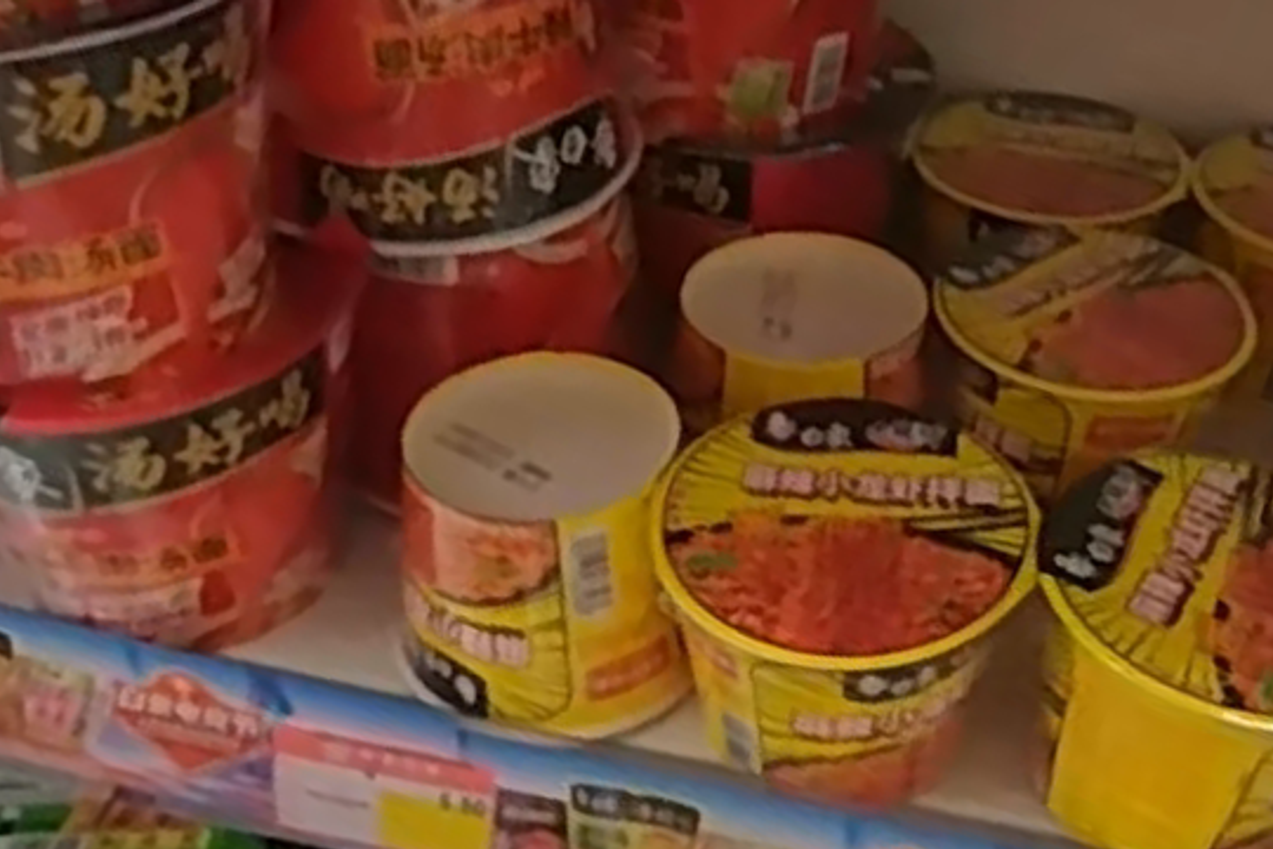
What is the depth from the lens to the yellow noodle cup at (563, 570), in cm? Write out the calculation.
Edges: (543, 351), (545, 735)
True size parallel to the image plane ~ 11.0 cm
Apparent size = sqrt((545 - 543)**2 + (735 - 351)**2) = 384 px
Focal length ~ 1560 px
Depth = focal length * true size / apparent size = 1560 * 11.0 / 384 = 44.7 cm
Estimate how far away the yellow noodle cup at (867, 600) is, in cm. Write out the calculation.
Edges: (849, 398), (849, 803)
True size parallel to the image plane ~ 11.1 cm
Apparent size = 803 - 398 = 405 px
Depth = focal length * true size / apparent size = 1560 * 11.1 / 405 = 42.8 cm
